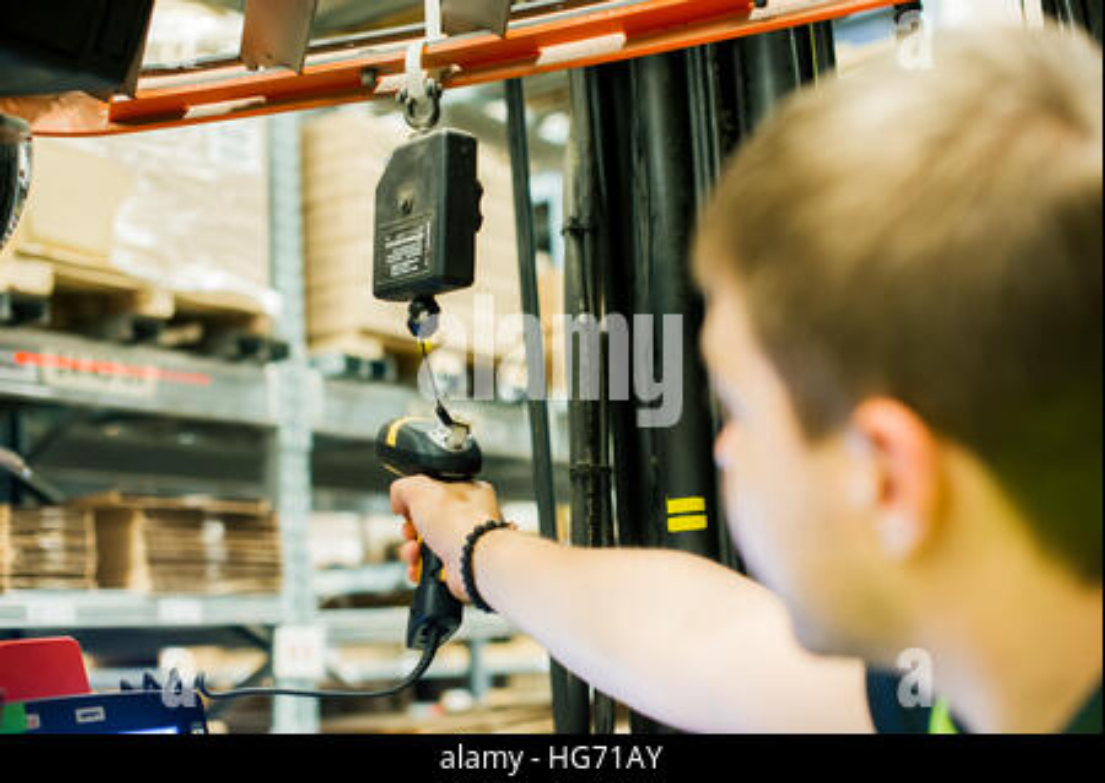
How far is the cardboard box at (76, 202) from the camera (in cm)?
262.9
